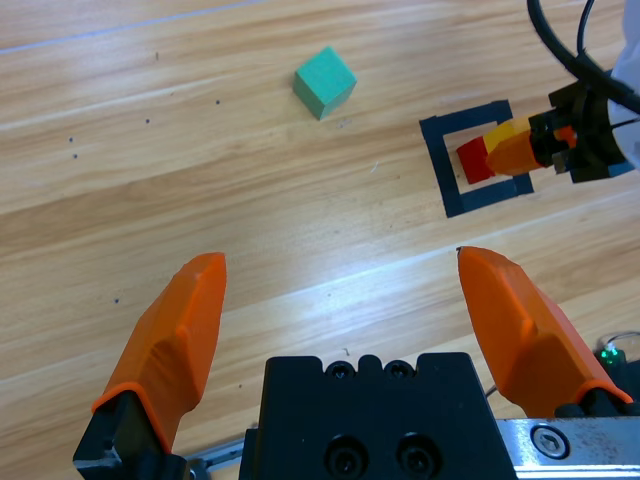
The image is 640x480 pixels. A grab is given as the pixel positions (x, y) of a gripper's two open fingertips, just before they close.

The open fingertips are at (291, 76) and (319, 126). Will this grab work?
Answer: Yes

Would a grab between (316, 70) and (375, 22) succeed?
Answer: No

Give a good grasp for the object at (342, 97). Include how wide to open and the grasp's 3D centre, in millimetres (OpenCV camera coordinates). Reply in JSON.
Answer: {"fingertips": [[295, 119], [354, 67]], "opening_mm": 80, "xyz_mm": [6, -144, 377]}

